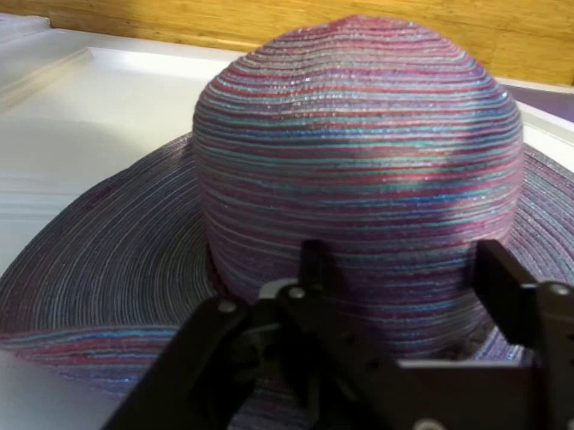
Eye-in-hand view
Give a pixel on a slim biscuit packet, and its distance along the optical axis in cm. This photo doesn't show any slim biscuit packet.
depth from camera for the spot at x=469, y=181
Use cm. 15.4 cm
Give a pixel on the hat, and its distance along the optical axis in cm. x=352, y=191, 15.1 cm
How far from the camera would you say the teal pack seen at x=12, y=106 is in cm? I don't see a teal pack.
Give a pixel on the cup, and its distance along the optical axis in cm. I can't see the cup here.
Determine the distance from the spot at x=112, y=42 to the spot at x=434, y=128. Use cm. 107.0 cm
